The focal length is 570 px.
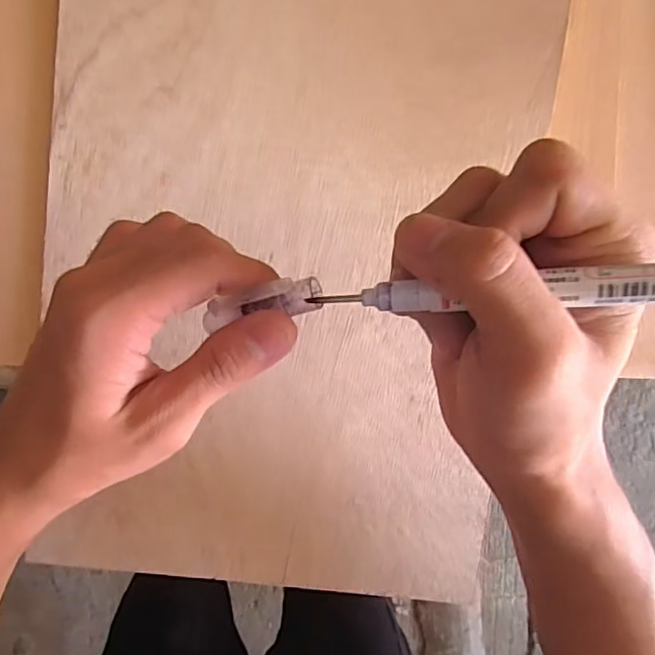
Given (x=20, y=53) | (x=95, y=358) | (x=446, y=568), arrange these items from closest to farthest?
(x=95, y=358)
(x=20, y=53)
(x=446, y=568)

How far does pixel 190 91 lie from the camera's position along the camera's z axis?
0.300 metres

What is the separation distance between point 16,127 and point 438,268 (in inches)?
10.19

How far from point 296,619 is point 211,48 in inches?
22.05

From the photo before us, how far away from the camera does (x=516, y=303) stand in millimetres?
148

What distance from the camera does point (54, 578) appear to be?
3.544 ft

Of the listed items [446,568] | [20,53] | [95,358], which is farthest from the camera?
[446,568]

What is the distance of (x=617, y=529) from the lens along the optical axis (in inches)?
8.03

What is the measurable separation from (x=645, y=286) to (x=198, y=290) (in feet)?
0.418

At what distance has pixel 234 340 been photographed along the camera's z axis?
0.611 feet

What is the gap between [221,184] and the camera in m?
0.306

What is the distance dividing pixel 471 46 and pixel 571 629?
0.281 metres

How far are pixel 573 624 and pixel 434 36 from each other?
0.284 meters

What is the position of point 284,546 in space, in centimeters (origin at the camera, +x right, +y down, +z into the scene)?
(-2.6, 12.9, 33.0)

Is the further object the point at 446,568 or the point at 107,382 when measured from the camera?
the point at 446,568

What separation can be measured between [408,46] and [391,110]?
1.33 inches

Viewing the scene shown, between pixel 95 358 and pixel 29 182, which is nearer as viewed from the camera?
pixel 95 358

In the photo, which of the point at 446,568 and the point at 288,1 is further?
the point at 446,568

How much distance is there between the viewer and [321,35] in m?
0.302

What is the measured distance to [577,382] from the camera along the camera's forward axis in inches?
6.31

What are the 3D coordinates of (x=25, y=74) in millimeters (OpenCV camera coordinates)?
(-162, -136, 292)

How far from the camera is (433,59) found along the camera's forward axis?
0.307 m

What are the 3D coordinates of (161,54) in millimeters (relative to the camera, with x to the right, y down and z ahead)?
(-89, -145, 295)
